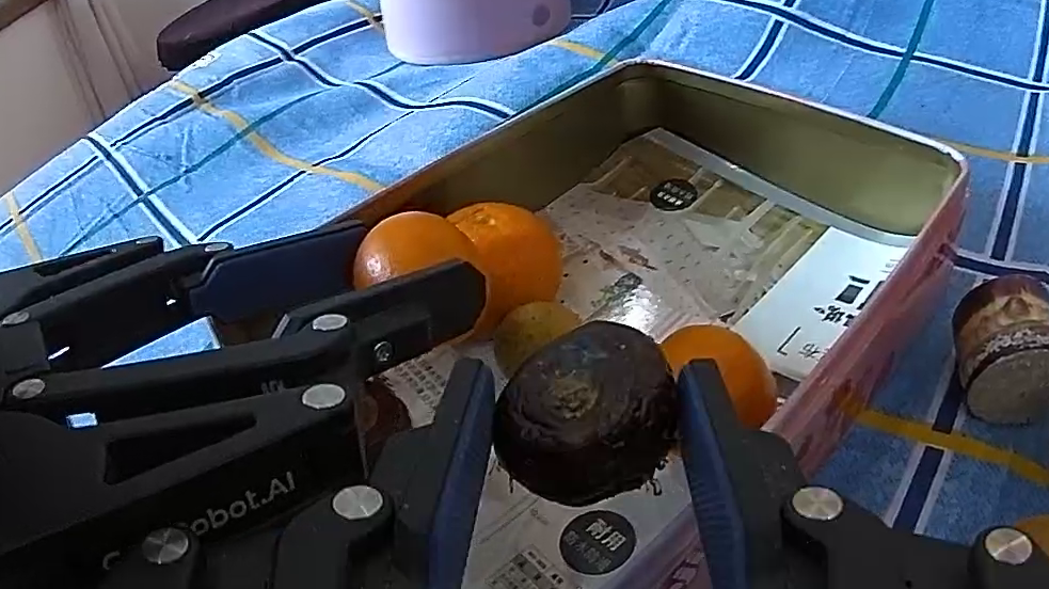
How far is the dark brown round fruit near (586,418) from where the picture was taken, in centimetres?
Maybe 10.7 centimetres.

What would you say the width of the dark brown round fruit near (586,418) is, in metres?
Probably around 0.035 metres.

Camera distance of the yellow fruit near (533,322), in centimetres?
18.3 centimetres or so.

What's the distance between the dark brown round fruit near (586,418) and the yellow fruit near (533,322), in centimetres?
roughly 7.7 centimetres

